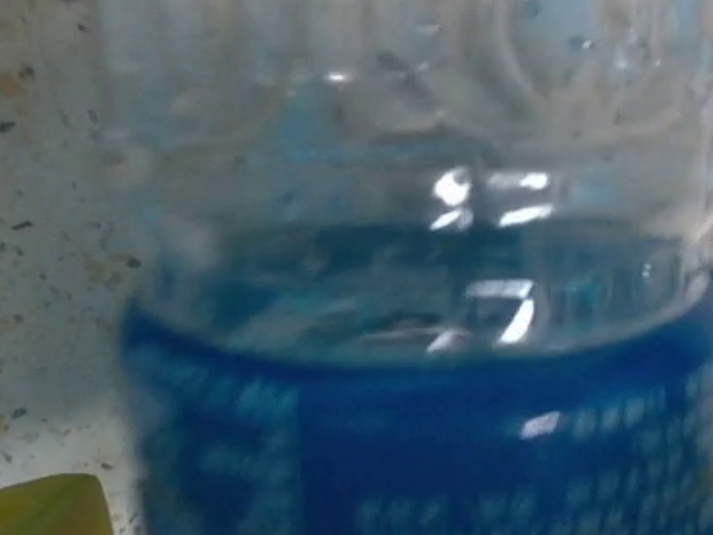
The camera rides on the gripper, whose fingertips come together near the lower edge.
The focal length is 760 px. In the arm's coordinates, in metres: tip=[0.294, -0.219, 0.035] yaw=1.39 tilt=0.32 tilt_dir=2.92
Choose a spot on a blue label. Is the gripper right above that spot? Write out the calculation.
Blue label: pixel (433, 512)
Spot straight below the gripper: (413, 516)
Offset right in the picture ≈ 0.002 m
Offset up in the picture ≈ 0.012 m
Picture right, in the arm's axes = (cos(yaw), sin(yaw)) = (cos(1.39), sin(1.39)) = (0.180, 0.984)
Picture up, in the arm's axes = (-sin(yaw), cos(yaw)) = (-0.984, 0.180)
Move = offset right × picture right + offset up × picture up = 0.002 × (0.180, 0.984) + 0.012 × (-0.984, 0.180) = (-0.011, 0.004) m
Target = tip + move = (0.294, -0.219) + (-0.011, 0.004) = (0.283, -0.215) m
Distance to move = √((-0.011)² + 0.004²) = 0.012 m
Lined up (within 0.02 m)? 0.012 < 0.02, so yes
